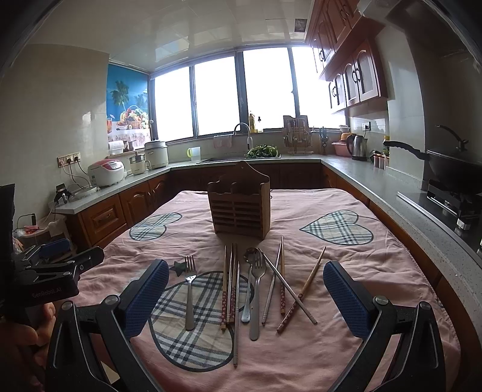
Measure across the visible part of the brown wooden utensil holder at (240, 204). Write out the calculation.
Real size ≈ 18.8 cm
Edge pixels: (238, 163), (239, 234)
Size in the image = sqrt((239 - 238)^2 + (234 - 163)^2) = 71 px
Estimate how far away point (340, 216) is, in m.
0.51
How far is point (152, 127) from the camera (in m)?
2.34
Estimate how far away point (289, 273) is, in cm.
32.3
